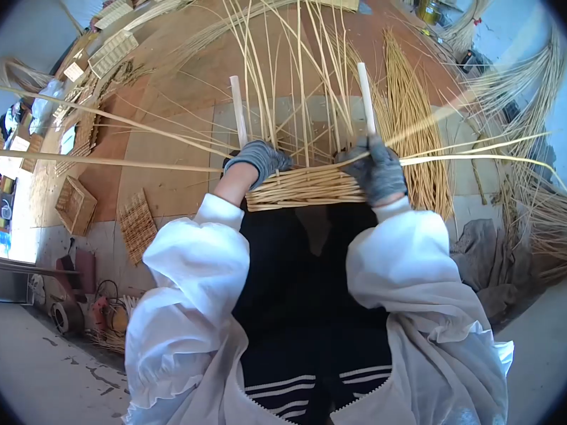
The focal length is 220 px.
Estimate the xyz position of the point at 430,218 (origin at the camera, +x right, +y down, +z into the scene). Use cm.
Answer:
(20.3, 0.9, 25.0)

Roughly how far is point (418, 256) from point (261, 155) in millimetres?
267

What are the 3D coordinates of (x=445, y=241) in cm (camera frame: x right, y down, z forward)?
(25.9, 4.6, 27.4)

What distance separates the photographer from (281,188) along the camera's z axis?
0.388m

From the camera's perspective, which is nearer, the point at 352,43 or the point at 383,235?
the point at 383,235

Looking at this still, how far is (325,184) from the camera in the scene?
379 mm

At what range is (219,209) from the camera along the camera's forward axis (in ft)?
0.895

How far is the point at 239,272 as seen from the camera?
27.8 cm

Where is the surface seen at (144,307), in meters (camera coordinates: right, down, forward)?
(-0.173, 0.119, 0.211)

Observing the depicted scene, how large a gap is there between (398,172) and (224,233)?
10.01 inches

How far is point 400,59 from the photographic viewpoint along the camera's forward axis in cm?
110.7

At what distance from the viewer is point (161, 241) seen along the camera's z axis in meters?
0.242

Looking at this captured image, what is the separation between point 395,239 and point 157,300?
319mm

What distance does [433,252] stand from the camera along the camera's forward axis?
0.828ft

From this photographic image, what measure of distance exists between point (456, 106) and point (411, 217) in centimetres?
151.9

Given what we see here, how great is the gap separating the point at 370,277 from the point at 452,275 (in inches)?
5.73

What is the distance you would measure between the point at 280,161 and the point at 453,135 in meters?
1.304

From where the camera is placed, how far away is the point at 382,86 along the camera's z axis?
1064 millimetres

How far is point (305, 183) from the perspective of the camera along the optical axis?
0.383 meters
